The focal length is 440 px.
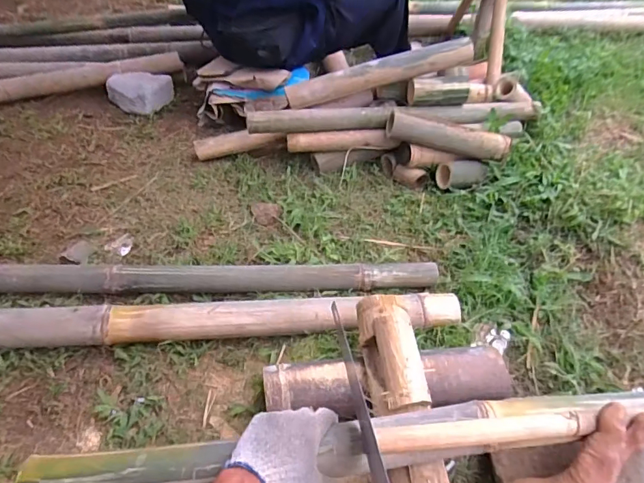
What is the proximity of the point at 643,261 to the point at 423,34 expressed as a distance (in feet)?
4.844

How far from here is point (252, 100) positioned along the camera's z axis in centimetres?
143.7

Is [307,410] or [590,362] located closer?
[307,410]

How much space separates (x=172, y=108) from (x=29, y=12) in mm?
1282

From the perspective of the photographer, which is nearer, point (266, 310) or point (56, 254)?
point (266, 310)

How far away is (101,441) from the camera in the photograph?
2.575 feet

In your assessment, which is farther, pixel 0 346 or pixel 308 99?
pixel 308 99

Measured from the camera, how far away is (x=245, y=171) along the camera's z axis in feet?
4.319

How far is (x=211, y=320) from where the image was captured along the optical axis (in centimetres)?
86.4

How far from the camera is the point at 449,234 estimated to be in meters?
1.172

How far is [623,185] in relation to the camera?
1176mm

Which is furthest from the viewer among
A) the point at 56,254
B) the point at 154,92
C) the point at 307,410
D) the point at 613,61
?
the point at 613,61

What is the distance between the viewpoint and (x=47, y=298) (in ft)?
3.141

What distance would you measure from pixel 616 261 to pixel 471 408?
0.646 metres

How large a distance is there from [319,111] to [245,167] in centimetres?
27.6

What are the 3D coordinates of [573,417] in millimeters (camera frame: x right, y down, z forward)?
(344, 241, 604)

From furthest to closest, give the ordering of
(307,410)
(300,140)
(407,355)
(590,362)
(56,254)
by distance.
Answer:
1. (300,140)
2. (56,254)
3. (590,362)
4. (407,355)
5. (307,410)

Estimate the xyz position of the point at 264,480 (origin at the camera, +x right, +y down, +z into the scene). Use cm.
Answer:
(-6.3, 26.3, 48.7)

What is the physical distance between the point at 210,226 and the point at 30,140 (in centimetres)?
76.1

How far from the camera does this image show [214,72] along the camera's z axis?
1.450 metres

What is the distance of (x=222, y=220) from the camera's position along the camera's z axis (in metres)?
1.175

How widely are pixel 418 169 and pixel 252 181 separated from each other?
486 mm

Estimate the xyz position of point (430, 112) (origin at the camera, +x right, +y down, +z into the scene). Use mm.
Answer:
(322, -381, 1307)
